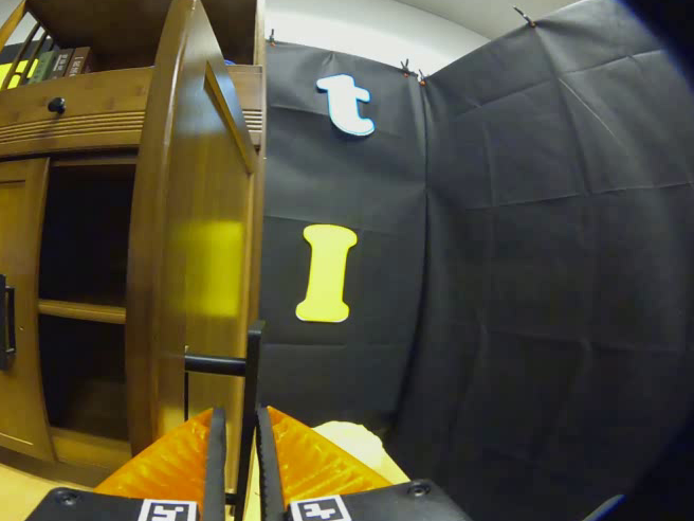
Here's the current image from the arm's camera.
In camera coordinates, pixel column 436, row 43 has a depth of 58 inches.
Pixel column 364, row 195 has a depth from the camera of 43 inches.
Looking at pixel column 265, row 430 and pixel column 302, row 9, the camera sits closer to pixel column 265, row 430.
